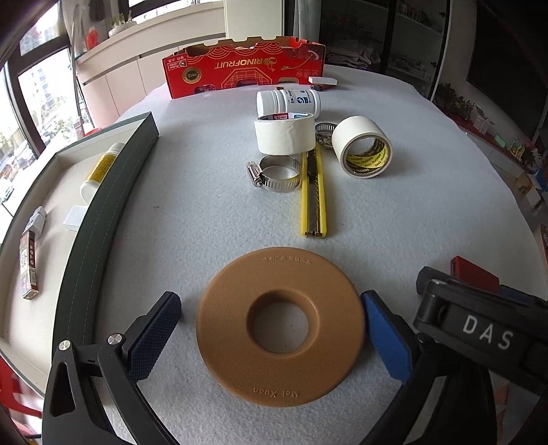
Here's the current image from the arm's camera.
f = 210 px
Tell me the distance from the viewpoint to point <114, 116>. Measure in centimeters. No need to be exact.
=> I'd estimate 102 centimeters.
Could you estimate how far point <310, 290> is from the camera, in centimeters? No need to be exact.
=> 10 centimeters, roughly.
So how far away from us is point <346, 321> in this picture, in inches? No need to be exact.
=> Roughly 4 inches.
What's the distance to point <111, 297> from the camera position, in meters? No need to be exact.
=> It's about 0.11 meters away.
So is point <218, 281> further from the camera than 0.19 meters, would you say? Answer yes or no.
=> No
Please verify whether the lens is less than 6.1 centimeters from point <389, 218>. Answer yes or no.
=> No
